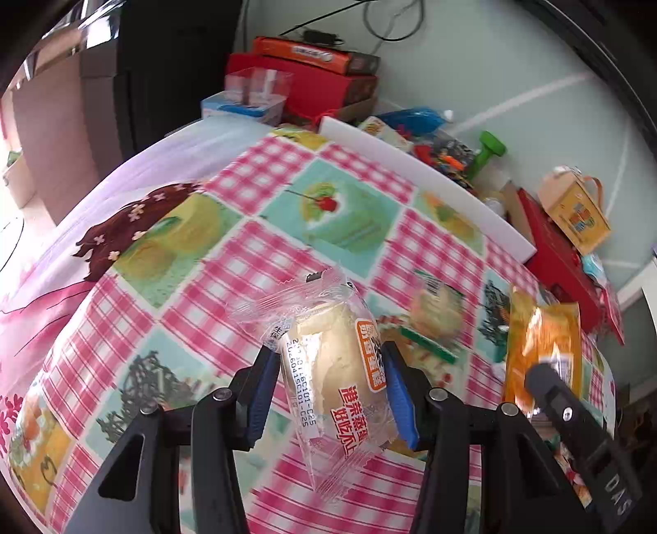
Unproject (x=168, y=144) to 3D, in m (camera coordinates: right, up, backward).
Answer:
(-0.214, 0.186, -0.251)

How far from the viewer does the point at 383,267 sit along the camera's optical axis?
0.235m

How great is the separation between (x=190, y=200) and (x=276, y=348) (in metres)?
0.195

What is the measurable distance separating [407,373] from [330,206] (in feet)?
0.657

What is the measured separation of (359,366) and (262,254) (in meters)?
0.145

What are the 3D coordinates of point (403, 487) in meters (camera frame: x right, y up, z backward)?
(0.056, -0.151, -0.135)

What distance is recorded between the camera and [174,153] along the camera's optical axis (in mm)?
244

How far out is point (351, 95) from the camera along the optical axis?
1.331ft

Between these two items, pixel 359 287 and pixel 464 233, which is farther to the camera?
pixel 464 233

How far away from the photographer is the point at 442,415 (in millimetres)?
64

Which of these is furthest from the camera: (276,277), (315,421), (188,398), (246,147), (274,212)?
(246,147)

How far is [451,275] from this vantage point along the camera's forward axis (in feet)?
0.836

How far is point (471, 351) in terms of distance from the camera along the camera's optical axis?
8.50 inches

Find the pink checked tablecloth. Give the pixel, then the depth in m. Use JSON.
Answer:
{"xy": [255, 255], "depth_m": 0.205}

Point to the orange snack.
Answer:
[542,349]

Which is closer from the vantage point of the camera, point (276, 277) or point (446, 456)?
point (446, 456)

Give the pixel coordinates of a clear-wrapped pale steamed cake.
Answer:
(333, 362)

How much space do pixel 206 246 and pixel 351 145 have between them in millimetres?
267

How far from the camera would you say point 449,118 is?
416 mm

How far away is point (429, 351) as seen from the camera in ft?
0.667

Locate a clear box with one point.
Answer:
[255,95]
